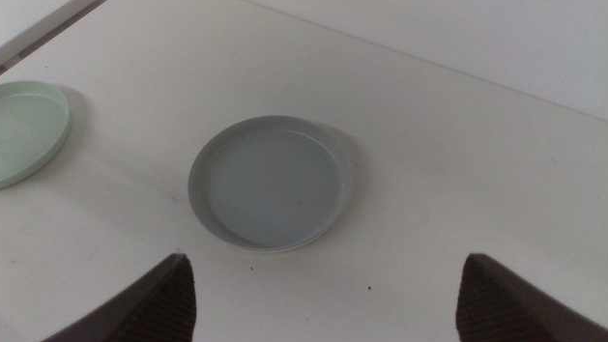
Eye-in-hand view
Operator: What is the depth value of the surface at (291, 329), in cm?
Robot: Approximately 42.1 centimeters.
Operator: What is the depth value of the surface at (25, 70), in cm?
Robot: Approximately 66.2 centimeters.
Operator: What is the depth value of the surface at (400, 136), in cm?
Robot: Approximately 54.5 centimeters.
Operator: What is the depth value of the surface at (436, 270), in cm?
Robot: Approximately 44.5 centimeters.
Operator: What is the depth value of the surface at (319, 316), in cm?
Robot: Approximately 42.7 centimeters.
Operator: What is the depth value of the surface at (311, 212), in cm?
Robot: Approximately 48.4 centimeters.
